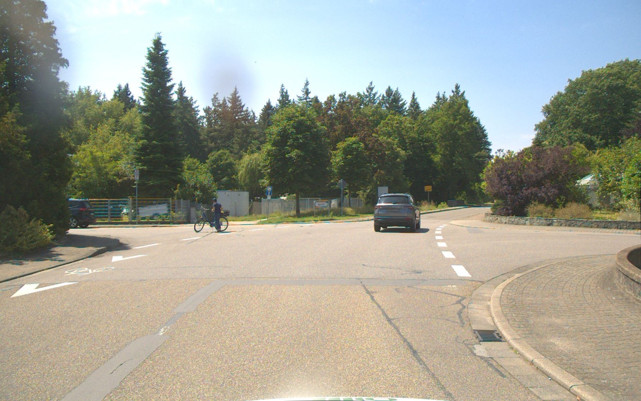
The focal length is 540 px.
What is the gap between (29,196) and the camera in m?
17.7

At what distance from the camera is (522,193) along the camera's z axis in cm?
3195

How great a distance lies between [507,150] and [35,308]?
1227 inches

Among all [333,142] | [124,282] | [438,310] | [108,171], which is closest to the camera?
[438,310]

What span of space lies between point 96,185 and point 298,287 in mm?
33681

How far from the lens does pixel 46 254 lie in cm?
1519

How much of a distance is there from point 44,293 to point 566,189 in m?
30.5

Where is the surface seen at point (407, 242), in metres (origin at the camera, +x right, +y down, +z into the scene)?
(2.68, 1.40, 17.66)

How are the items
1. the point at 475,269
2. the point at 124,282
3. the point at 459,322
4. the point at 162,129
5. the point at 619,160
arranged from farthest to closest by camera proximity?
the point at 162,129 → the point at 619,160 → the point at 475,269 → the point at 124,282 → the point at 459,322

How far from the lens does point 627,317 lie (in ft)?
22.0

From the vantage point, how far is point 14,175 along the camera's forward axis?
55.1 feet

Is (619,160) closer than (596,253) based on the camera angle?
No

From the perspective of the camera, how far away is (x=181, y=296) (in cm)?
838

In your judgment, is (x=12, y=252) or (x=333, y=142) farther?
(x=333, y=142)

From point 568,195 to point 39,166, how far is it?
31.4 meters

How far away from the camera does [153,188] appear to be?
134 ft

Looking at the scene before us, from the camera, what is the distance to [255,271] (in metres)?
11.1

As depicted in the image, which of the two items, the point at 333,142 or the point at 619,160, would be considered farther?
the point at 333,142

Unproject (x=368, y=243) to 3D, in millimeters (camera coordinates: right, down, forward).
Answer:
(1373, 1411, 17346)

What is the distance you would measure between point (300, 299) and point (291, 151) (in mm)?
38251

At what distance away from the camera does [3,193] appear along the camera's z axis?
53.6 feet

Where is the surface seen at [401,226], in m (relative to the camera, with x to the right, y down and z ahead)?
(3.27, 1.19, 23.24)

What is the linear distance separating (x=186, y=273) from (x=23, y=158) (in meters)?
9.64
